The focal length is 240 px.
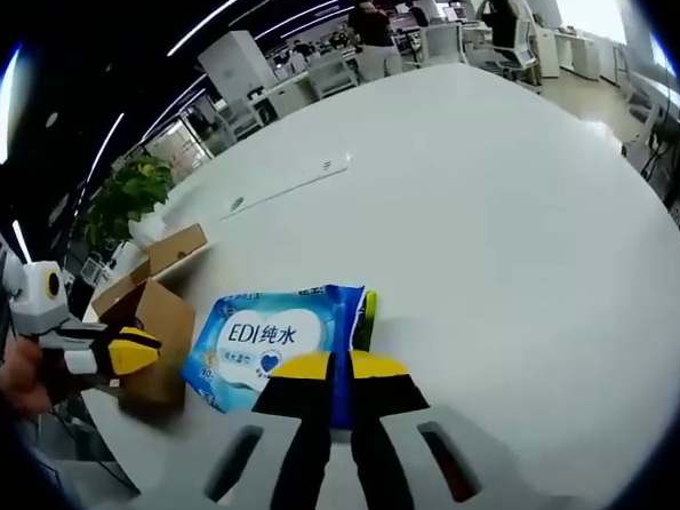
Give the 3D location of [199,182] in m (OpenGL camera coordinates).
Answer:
(-0.542, 0.275, -0.787)

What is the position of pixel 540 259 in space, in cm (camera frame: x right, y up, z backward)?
(17.2, -0.5, -15.5)

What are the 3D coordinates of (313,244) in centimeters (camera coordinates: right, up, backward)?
(-3.1, 1.3, -28.3)

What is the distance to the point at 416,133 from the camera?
13.67 inches

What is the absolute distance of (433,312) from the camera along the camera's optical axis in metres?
0.176

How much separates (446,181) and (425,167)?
1.68 inches

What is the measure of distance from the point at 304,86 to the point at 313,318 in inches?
126.78

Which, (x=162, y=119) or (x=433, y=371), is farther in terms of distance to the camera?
(x=162, y=119)

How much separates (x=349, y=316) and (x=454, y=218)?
0.147 meters

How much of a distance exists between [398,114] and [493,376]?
0.473 metres

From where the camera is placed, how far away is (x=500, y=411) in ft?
0.357

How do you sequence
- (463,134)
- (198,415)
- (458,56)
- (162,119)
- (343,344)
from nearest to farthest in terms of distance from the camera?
(343,344) → (198,415) → (463,134) → (458,56) → (162,119)

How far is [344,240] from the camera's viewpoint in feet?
0.871

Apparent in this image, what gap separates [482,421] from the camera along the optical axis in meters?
0.111

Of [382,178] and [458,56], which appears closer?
[382,178]

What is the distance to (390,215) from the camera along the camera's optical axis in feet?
0.852

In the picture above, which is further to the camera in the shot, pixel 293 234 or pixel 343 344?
pixel 293 234

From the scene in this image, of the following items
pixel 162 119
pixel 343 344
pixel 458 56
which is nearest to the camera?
pixel 343 344

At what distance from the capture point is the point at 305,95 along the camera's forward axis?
2523mm

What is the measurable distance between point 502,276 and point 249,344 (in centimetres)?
21.4

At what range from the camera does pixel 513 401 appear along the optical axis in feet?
0.353

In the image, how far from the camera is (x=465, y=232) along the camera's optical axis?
0.205m

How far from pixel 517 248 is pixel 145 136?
7063 mm
